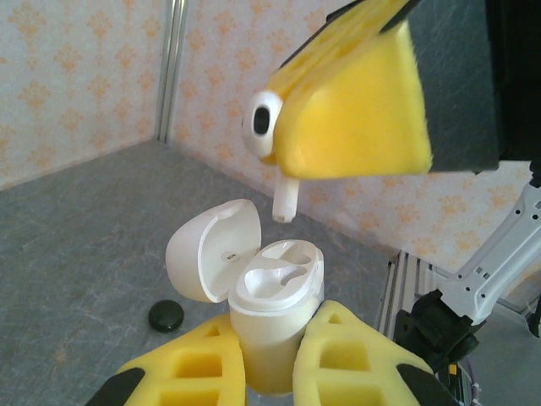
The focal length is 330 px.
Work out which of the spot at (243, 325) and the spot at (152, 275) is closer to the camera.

the spot at (243, 325)

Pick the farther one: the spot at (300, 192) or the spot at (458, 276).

the spot at (300, 192)

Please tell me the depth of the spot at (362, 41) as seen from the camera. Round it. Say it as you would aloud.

eight centimetres

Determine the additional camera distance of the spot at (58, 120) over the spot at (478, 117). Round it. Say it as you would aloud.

fifty-eight centimetres

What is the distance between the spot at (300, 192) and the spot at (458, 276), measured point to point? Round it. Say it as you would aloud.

forty-seven centimetres

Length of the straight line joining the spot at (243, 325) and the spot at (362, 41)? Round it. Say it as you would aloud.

seven centimetres

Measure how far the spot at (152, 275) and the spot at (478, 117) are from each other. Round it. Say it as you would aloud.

fifty-four centimetres

